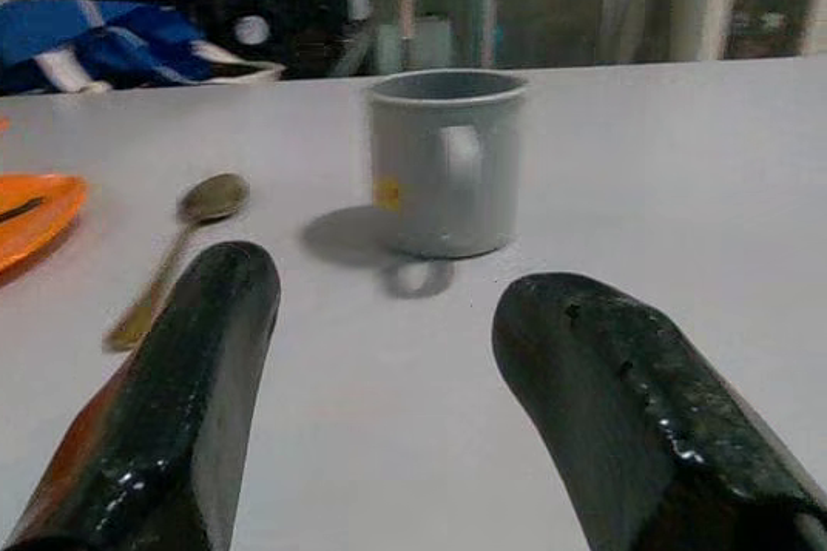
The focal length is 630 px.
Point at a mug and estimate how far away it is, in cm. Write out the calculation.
Position in the image: (446, 156)
Edge pixels: (371, 163), (519, 163)
Size in the image = 519 - 371 = 148 px
Physical size ≈ 7.2 cm
Distance = focal length · physical size / size in the image = 630 · 7.2 / 148 = 30.6 cm
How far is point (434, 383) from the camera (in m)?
0.21
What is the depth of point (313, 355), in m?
0.24
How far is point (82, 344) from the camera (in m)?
0.26
